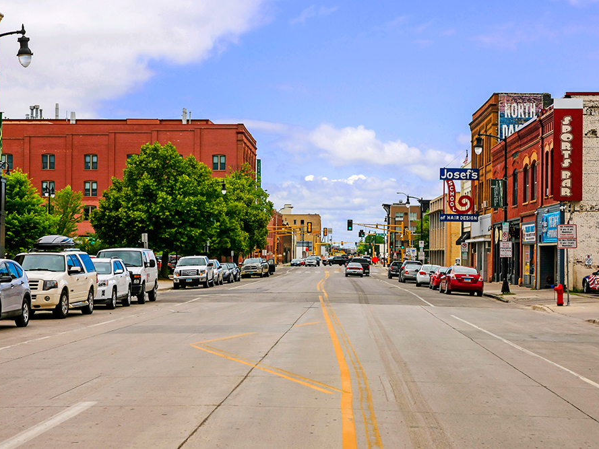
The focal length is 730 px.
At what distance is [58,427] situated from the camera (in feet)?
23.9

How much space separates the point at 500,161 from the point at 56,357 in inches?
1684

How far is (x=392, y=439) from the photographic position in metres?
6.85

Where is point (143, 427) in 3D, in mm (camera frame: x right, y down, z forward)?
(-1542, 2016, 7252)

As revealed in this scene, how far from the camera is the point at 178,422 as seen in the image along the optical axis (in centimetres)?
747

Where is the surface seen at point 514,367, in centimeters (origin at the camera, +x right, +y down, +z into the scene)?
(352, 234, 1188)

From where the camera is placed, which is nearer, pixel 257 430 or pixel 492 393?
pixel 257 430

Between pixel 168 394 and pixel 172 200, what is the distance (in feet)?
149

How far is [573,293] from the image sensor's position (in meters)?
35.3

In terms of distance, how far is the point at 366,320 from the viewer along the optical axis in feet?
66.0

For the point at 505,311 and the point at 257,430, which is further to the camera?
the point at 505,311

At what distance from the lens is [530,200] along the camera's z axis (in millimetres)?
42878

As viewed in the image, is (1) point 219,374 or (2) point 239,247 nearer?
(1) point 219,374

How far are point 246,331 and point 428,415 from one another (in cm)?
920

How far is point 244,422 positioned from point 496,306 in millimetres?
23113

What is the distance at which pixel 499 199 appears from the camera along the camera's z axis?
4459 centimetres

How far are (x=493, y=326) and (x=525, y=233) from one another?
2558 centimetres

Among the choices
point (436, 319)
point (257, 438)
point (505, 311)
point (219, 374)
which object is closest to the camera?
point (257, 438)

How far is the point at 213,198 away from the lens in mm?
60436

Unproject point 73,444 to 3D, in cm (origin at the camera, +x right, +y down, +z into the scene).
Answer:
(-204, 198, 660)

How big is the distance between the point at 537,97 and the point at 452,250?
2463 centimetres

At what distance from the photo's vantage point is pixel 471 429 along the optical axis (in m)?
7.36

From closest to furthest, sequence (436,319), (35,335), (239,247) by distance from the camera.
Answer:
(35,335) → (436,319) → (239,247)
